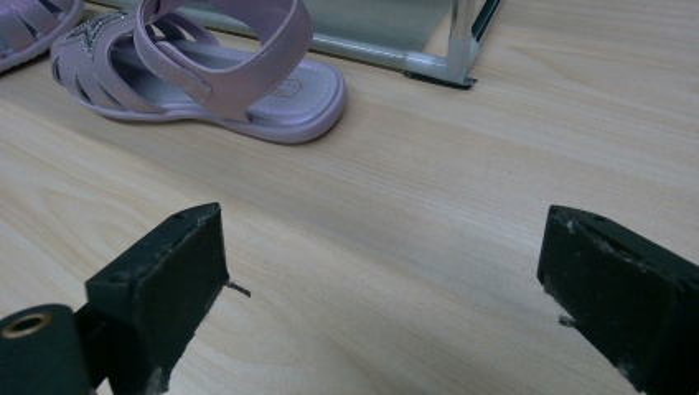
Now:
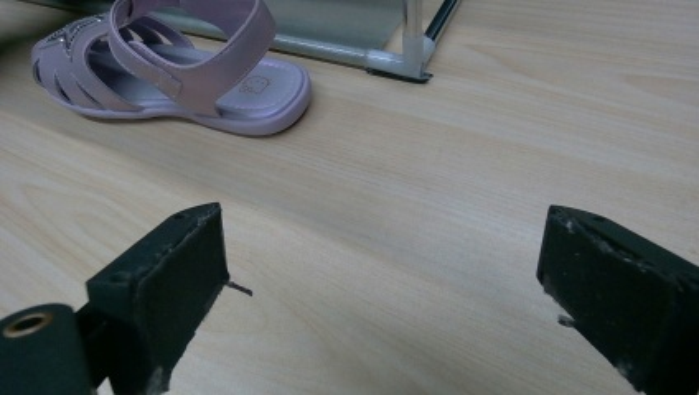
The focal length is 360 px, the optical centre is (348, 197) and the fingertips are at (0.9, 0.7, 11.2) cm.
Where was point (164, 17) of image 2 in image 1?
[187, 11]
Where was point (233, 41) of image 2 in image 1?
[269, 45]
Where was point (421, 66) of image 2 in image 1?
[465, 71]
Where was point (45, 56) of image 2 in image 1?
[65, 54]
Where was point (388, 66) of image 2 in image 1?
[428, 70]
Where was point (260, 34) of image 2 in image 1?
[298, 37]
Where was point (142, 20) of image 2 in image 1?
[168, 16]
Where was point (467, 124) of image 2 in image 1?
[516, 136]
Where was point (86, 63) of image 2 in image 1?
[109, 62]
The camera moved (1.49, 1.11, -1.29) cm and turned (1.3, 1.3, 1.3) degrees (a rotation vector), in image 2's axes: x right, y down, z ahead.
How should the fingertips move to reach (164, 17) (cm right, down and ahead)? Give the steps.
Same point in image 1: (187, 11)
Lens distortion: small, but the point shifts too little to triangulate reliably
Depth ≈ 27.7 cm
Right of the camera ≈ -14.4 cm
Down from the camera ≈ -14.0 cm
Offset = (right, down, depth) − fingertips = (-14.4, -14.0, 27.7) − (0.9, 0.7, 11.2) = (-15.3, -14.7, 16.5) cm
Between the fingers? no
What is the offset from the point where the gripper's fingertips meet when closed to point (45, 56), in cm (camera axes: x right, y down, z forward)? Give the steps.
Same point in image 1: (65, 54)
Lens distortion: small
With the camera's turn undone = (65, 54) rotated by (-1.3, -1.3, -1.3) degrees = (51, 67)
Disparity in y = 67 − 56 = 11 px
Pixels from centre = 67 − 197 = -130 px
Depth = (focal length × move down − pixels from centre × move ahead) / disparity = (360 × 1.11 − (-130) × (-1.29)) / 11 = (399.6 − 167.7) / 11 = 231.9 / 11 = 21.1 cm
Right of the camera ≈ -18.0 cm
Down from the camera ≈ -8.3 cm
Offset = (right, down, depth) − fingertips = (-18.0, -8.3, 21.1) − (0.9, 0.7, 11.2) = (-18.9, -9.0, 9.9) cm
Between the fingers? no
